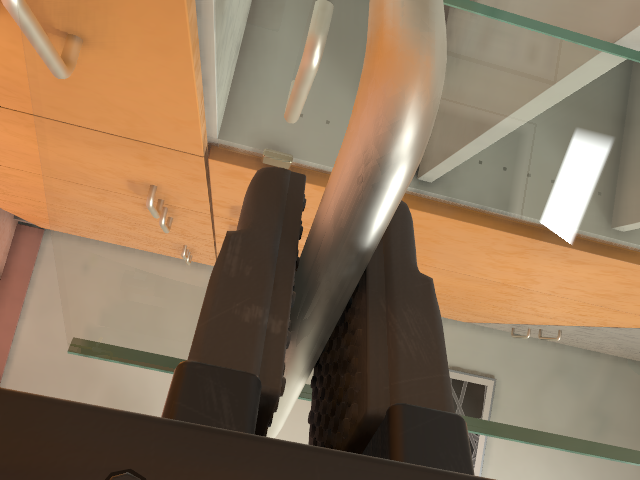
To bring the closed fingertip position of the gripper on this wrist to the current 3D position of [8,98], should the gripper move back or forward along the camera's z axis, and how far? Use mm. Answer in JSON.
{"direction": "forward", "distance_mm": 476}

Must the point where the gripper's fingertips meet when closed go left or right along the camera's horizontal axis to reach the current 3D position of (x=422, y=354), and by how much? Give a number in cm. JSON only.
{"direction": "right", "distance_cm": 1.7}

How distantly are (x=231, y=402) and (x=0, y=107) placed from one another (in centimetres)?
69.0

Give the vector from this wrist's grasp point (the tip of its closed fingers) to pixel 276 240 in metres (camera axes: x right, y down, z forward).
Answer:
(-0.006, -0.001, -0.031)

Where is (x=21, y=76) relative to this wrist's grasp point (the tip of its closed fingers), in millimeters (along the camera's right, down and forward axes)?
(-268, -149, 399)

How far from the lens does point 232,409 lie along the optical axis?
7.3cm

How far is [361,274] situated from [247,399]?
32mm

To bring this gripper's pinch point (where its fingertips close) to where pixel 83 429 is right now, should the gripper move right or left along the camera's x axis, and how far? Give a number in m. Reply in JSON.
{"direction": "left", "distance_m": 0.023}

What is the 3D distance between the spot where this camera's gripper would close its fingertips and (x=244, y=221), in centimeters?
3.0

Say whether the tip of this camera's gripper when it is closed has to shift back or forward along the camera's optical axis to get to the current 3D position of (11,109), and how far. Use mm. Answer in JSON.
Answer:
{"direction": "forward", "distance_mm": 519}

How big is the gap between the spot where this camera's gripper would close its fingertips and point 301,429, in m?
2.269

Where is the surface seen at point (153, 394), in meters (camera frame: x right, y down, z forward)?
(-0.624, 0.579, 2.206)

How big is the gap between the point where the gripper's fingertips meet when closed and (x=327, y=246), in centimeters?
4.1

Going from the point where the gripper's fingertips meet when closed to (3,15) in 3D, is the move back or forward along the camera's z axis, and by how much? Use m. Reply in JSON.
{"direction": "forward", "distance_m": 0.279}

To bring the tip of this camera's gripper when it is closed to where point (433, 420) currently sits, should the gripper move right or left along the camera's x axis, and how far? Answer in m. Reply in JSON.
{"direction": "right", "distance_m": 0.017}

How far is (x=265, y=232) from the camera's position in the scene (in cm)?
10.1

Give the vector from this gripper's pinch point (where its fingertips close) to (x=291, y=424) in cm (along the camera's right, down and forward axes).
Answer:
(-10.9, 71.2, 214.3)

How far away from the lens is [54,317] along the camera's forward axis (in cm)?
218.3

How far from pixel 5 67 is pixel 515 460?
241.2 cm

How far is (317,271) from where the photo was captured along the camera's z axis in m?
0.095
